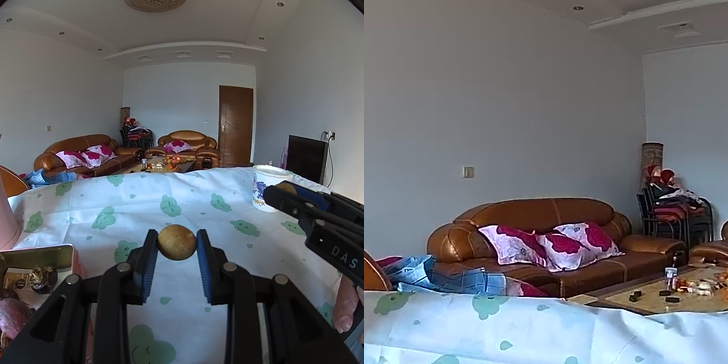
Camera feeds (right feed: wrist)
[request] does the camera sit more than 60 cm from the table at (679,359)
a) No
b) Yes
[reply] a
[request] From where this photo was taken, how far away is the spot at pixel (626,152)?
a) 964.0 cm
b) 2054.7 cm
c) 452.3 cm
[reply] c
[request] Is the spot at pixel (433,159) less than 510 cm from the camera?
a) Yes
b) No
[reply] a
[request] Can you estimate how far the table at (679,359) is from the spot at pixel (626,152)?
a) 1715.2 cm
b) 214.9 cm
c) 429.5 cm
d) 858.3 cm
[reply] c
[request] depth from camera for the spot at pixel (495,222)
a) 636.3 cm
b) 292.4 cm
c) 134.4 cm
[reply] b
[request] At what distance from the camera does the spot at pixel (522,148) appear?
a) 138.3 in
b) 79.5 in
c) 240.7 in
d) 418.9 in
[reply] a
